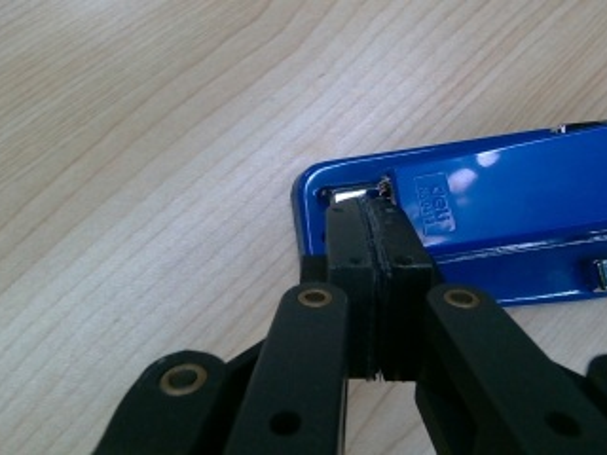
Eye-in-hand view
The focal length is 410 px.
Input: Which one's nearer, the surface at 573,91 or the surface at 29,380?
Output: surface at 29,380
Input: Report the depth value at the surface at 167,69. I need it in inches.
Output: 5.6
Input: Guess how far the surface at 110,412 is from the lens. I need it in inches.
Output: 4.7
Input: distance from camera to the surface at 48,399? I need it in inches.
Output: 4.7
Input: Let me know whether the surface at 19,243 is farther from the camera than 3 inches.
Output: yes
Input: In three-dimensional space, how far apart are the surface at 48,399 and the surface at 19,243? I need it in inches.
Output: 1.8
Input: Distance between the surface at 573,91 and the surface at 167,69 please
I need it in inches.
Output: 5.8
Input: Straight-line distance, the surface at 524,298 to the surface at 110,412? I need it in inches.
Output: 4.9
